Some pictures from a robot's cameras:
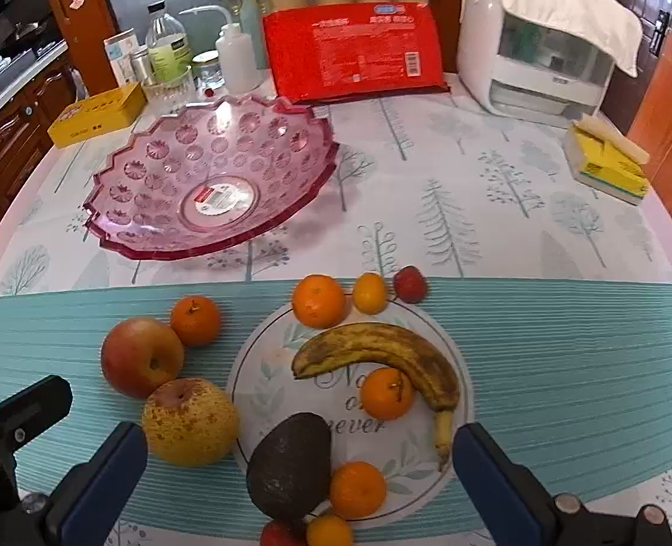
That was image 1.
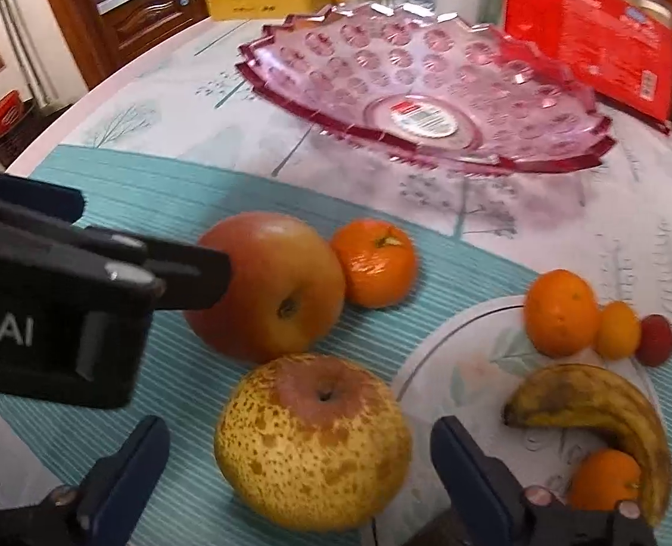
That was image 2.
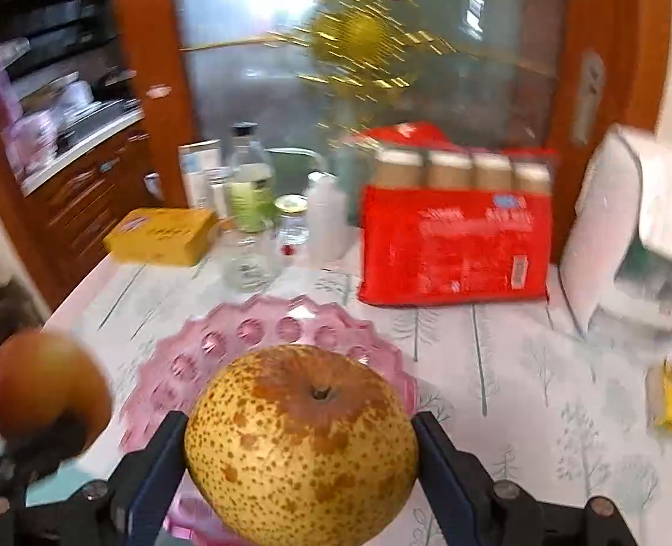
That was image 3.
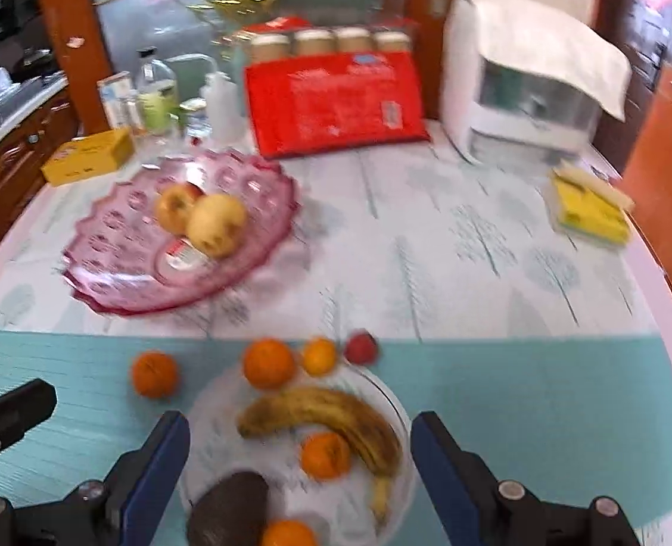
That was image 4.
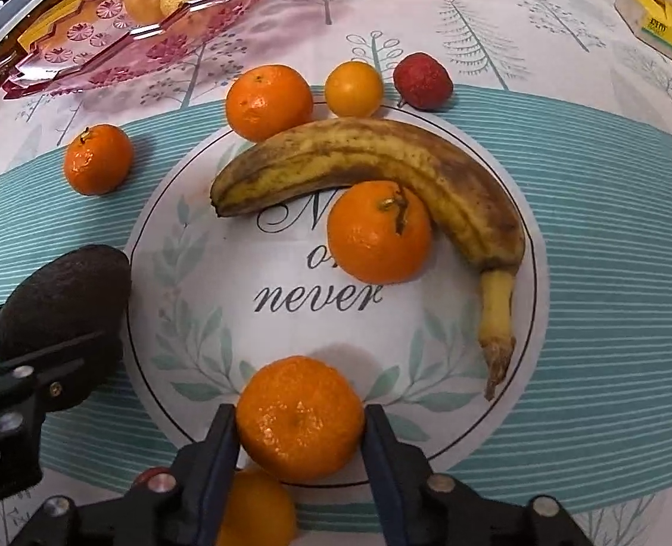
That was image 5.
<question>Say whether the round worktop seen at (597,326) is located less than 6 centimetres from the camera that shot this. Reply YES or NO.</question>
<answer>NO</answer>
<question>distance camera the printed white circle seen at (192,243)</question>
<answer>16.6 centimetres</answer>
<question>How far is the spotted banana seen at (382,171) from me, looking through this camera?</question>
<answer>14.4 centimetres</answer>
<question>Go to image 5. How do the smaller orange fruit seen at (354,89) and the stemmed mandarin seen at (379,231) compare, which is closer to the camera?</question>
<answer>The stemmed mandarin</answer>
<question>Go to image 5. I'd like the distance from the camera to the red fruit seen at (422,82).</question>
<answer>16.6 centimetres</answer>
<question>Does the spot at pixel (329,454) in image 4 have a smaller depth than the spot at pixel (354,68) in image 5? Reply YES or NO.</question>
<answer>NO</answer>
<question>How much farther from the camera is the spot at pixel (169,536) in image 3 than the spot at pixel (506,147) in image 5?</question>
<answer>7.8 centimetres</answer>
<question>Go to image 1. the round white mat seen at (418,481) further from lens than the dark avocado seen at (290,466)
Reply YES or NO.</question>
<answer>YES</answer>
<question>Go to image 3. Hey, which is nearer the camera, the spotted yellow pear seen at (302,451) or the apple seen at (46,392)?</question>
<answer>The spotted yellow pear</answer>
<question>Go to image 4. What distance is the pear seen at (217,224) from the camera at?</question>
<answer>37.1 centimetres</answer>
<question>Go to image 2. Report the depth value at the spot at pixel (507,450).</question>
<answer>14.9 centimetres</answer>
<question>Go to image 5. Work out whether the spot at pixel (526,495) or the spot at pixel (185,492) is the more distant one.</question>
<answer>The spot at pixel (526,495)</answer>
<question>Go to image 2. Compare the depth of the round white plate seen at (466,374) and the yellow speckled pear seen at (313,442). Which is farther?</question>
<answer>The round white plate</answer>
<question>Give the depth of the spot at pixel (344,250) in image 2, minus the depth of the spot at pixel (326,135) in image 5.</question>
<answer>2.4 centimetres</answer>
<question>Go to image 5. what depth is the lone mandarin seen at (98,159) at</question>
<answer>16.4 centimetres</answer>
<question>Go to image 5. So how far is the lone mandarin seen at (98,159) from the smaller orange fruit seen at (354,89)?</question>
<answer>14.1 centimetres</answer>
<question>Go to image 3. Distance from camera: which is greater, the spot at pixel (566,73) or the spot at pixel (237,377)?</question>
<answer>The spot at pixel (566,73)</answer>
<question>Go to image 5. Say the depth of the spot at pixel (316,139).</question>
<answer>14.7 centimetres</answer>
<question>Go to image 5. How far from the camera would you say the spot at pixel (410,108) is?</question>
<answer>18.9 centimetres</answer>
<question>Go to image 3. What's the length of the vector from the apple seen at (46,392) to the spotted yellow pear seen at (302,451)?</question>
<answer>11.7 centimetres</answer>
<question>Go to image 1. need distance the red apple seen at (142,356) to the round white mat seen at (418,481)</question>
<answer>23.2 centimetres</answer>
